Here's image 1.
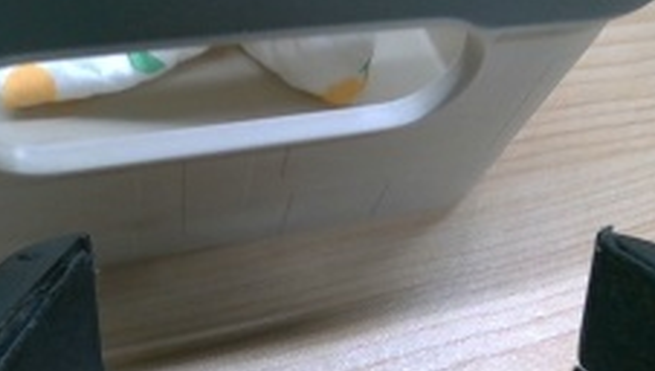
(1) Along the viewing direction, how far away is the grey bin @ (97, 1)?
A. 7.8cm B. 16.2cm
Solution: A.
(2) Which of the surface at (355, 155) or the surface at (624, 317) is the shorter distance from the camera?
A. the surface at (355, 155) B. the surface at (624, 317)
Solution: B.
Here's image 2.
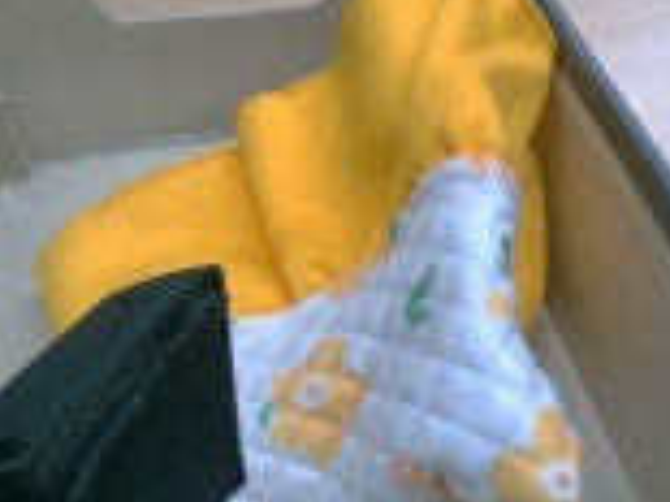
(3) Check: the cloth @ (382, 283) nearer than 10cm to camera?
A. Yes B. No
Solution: B.
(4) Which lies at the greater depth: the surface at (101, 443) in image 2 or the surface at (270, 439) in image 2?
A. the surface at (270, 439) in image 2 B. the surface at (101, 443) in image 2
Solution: A.
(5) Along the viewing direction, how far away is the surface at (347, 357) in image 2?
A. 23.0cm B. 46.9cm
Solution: A.
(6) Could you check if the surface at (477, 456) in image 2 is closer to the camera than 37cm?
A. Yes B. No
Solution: A.
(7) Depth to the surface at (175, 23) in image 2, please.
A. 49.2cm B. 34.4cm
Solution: B.
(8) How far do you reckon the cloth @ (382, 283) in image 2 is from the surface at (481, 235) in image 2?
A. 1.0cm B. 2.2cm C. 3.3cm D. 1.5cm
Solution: C.
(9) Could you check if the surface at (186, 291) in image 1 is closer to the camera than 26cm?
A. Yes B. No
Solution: A.
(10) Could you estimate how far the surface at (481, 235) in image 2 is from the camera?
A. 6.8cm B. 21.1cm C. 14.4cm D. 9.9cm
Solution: B.
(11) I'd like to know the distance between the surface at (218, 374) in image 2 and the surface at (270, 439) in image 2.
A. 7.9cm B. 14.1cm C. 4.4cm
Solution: B.
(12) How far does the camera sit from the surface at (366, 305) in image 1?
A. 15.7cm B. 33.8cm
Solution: A.
